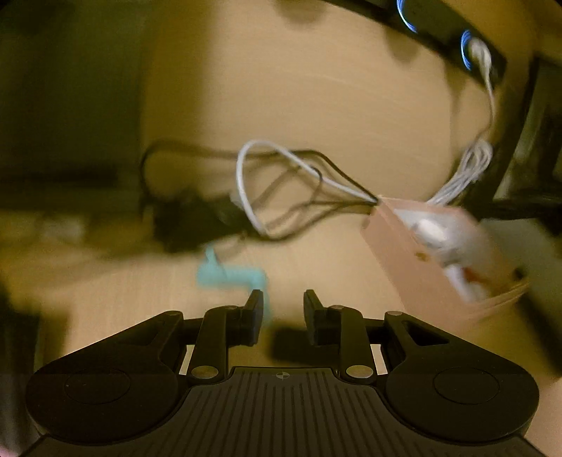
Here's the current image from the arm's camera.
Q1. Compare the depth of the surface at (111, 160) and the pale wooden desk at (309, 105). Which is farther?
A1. The pale wooden desk at (309, 105) lies farther out.

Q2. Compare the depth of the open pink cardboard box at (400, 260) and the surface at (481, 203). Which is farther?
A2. The surface at (481, 203) lies farther out.

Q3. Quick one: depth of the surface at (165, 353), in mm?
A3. Close to 68 millimeters.

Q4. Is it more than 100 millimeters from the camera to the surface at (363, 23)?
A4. yep

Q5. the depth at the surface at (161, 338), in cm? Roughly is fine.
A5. Roughly 7 centimeters.

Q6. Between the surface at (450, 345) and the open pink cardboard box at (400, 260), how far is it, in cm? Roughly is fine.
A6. Somewhere around 26 centimeters.

